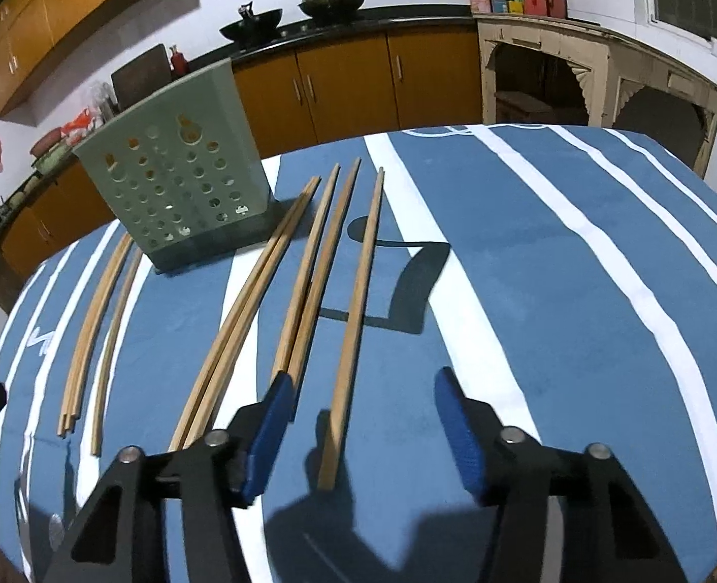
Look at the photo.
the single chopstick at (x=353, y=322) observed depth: 17.5 centimetres
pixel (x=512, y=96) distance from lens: 97.1 centimetres
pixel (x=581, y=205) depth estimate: 21.9 centimetres
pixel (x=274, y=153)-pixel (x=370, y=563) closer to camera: Pixel (x=370, y=563)
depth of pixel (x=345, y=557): 9.7 centimetres
